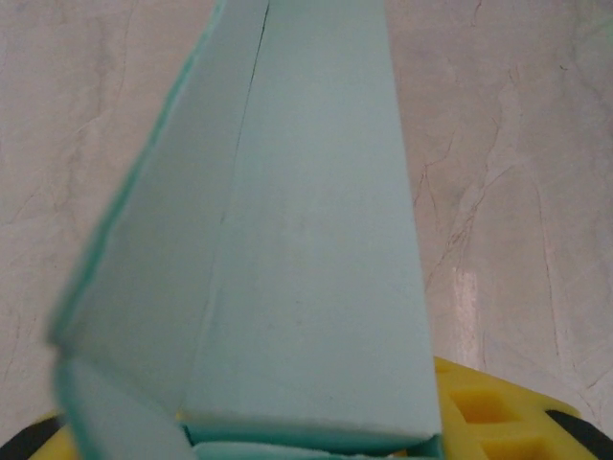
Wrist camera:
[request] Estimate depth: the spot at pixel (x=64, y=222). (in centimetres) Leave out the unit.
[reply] 19.8
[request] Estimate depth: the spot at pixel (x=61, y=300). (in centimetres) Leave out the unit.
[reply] 18.1
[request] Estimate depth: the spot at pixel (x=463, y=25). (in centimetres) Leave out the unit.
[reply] 28.8
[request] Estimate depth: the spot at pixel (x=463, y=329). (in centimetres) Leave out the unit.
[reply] 18.9
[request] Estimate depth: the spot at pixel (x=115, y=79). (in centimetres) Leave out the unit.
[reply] 24.2
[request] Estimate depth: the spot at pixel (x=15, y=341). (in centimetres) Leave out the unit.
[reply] 17.2
